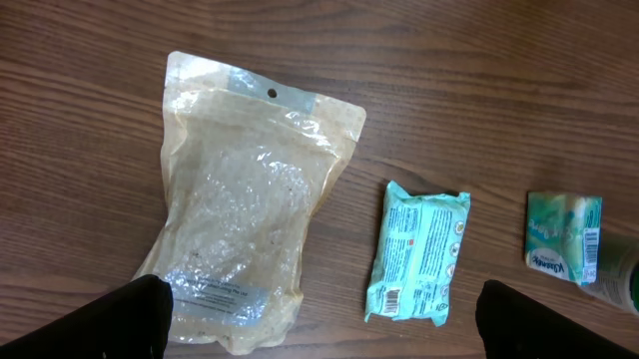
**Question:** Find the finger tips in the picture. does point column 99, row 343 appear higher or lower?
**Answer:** lower

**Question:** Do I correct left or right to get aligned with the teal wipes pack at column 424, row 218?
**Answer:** right

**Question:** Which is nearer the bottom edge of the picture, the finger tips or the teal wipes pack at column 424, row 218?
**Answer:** the finger tips

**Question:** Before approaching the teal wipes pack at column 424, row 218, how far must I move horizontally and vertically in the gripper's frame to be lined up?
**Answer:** 8.9 centimetres right, 7.8 centimetres down

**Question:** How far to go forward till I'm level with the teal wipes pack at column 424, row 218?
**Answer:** 16.2 centimetres

